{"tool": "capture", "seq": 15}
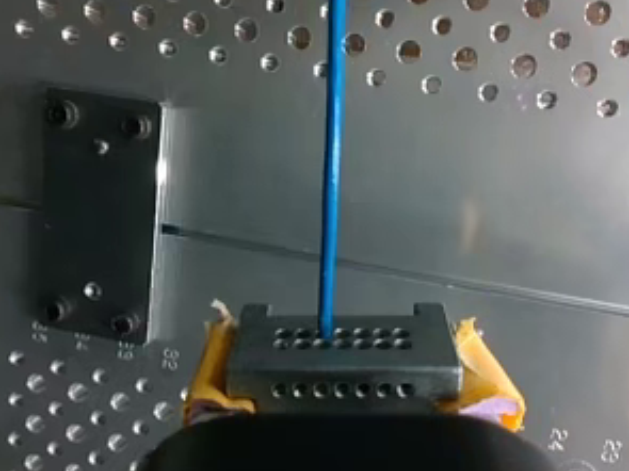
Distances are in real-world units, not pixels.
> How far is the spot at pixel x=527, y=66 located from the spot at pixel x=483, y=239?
0.062m.
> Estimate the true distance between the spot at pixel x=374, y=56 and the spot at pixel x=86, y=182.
0.123m.
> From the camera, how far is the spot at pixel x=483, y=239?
0.236m.
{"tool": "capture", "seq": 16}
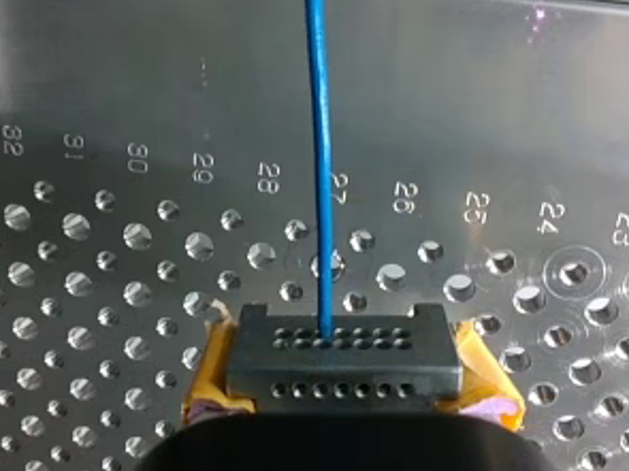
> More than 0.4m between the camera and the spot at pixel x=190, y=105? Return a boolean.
False
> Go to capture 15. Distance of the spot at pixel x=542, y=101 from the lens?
0.224m.
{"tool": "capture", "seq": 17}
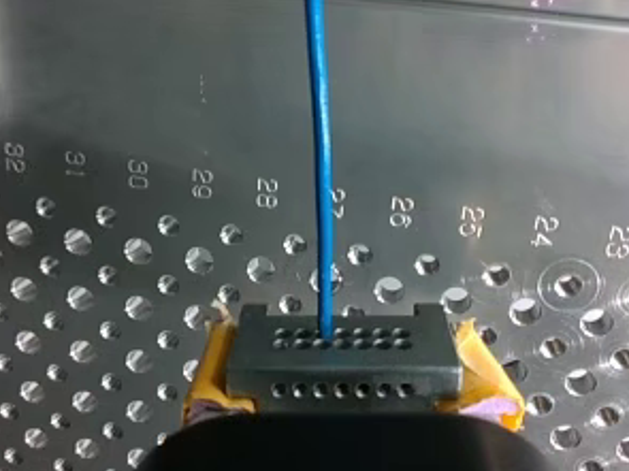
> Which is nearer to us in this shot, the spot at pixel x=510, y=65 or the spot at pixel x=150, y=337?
The spot at pixel x=510, y=65.
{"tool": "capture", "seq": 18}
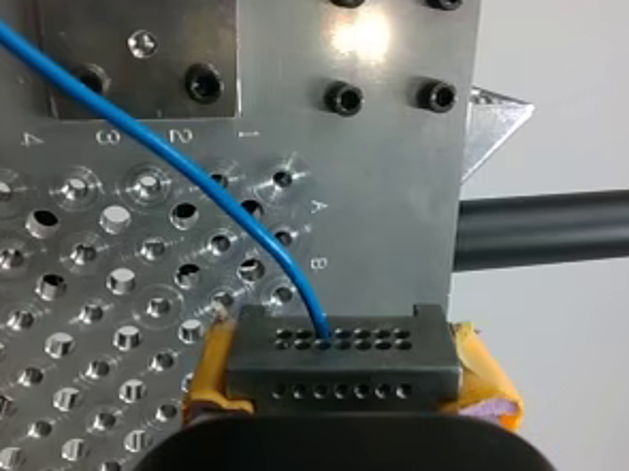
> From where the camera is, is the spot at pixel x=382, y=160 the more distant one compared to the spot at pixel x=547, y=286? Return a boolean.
False
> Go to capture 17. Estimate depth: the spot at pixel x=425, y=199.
0.181m.
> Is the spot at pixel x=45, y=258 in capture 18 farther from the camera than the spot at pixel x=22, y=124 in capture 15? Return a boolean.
False
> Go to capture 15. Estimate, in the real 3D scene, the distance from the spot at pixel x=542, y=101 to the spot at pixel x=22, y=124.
0.202m.
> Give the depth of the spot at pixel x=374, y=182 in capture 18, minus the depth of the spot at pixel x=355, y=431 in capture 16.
0.131m.
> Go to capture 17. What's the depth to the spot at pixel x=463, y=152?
0.175m.
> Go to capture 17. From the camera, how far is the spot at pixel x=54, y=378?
0.226m.
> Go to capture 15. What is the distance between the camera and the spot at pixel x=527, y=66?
0.222m.
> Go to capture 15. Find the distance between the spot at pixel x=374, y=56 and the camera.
0.231m.
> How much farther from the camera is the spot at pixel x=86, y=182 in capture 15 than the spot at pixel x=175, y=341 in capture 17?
0.045m.
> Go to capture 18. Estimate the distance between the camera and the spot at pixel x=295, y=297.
0.215m.
